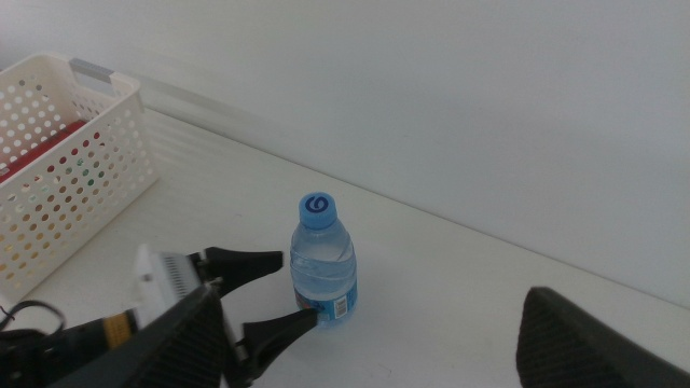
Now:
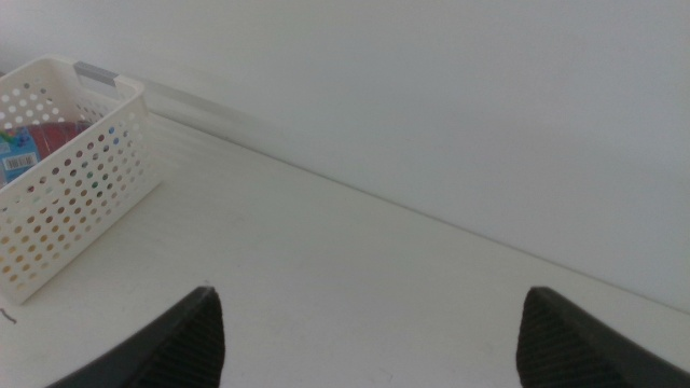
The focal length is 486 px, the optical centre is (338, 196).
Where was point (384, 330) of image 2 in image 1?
[381, 326]
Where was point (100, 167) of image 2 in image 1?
[96, 164]
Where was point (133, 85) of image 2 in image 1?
[128, 82]
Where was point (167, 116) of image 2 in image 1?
[164, 113]
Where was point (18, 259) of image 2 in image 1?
[14, 257]
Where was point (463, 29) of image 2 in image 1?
[459, 25]
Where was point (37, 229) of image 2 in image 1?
[33, 226]
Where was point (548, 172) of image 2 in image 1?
[545, 168]
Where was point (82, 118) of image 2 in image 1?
[78, 115]
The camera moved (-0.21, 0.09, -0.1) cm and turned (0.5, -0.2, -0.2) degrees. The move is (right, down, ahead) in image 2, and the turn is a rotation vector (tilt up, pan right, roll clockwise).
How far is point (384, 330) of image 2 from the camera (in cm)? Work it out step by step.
Same point in image 1: (381, 326)
Lens distortion: small
With the camera's turn undone = (381, 326) rotated by (-0.5, 0.2, 0.2) degrees = (382, 331)
Disparity in x = 382 − 384 = -2 px, too small to triangulate
Depth by eye ≈ 51.3 cm
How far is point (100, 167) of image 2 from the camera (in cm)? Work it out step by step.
Same point in image 1: (96, 164)
Lens distortion: small
With the camera's turn undone = (96, 164) rotated by (-0.5, 0.2, 0.2) degrees = (98, 167)
Disparity in x = 98 − 100 = -2 px, too small to triangulate
Depth by eye ≈ 56.8 cm
